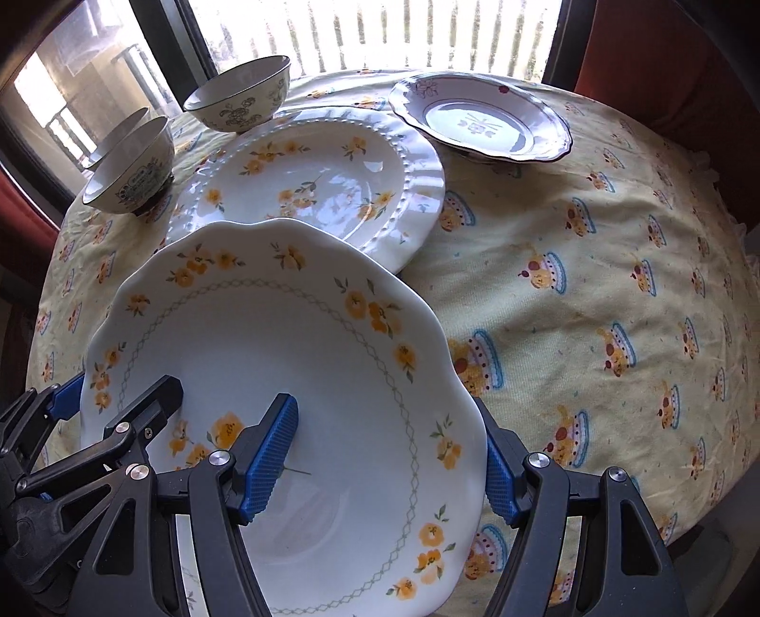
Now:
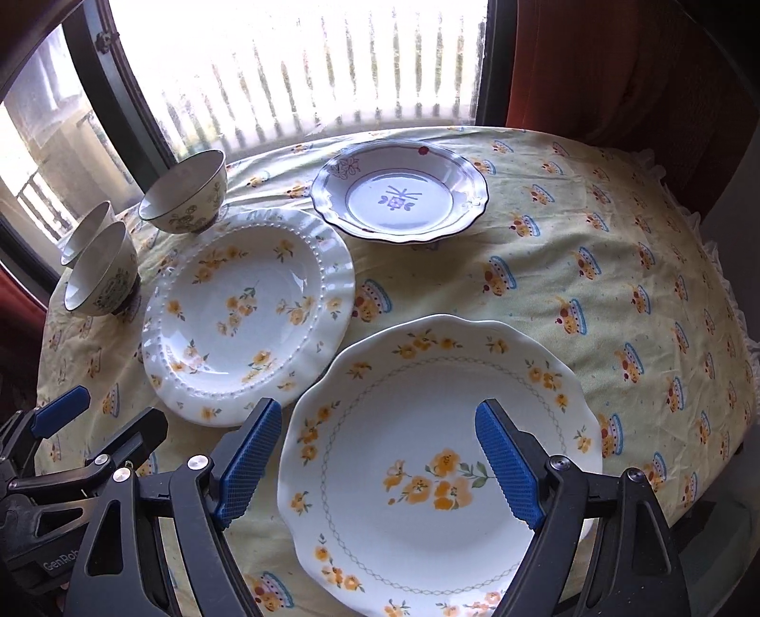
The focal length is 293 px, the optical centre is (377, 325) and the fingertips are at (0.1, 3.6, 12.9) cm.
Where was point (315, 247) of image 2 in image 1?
[396, 143]
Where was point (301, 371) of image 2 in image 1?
[380, 259]
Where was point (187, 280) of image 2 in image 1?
[234, 170]
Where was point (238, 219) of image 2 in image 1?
[302, 115]
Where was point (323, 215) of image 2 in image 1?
[404, 119]
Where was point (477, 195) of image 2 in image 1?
[561, 136]
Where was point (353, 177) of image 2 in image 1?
[430, 98]
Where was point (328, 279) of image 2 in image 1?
[414, 173]
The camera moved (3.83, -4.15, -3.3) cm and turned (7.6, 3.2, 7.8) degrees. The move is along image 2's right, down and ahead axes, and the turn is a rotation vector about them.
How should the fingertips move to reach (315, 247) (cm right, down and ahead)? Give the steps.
Match in image 1: (396, 143)
Lens distortion: too large to triangulate
Depth ~ 23.0 cm
Right of the camera ~ -5.1 cm
Down from the camera ~ -6.4 cm
Offset = (right, down, depth) - fingertips = (-5.1, -6.4, 23.0) - (0.1, 3.6, 12.9) = (-5.2, -10.0, 10.1) cm
If I closed now, would that point be between the fingertips? no
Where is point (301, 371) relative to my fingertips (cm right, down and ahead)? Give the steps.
Match in image 1: (380, 259)
Lens distortion: small
Without the rotation = (380, 259) rotated by (-7.6, -3.2, -7.8) degrees = (358, 300)
Parallax in y = 300 - 371 = -71 px
Pixels from centre = 300 - 325 = -25 px
Depth = (focal length * move down - pixels from centre * move ahead) / parallax = (293 * (-4.15) - (-25) * (-3.3)) / (-71) = (-1215.95 - 82.5) / (-71) = -1298.45 / (-71) = 18.3 cm
Right of the camera ~ -4.9 cm
Down from the camera ~ 3.0 cm
Offset = (right, down, depth) - fingertips = (-4.9, 3.0, 18.3) - (0.1, 3.6, 12.9) = (-5.0, -0.6, 5.4) cm
If I closed now, would that point be between the fingertips? no
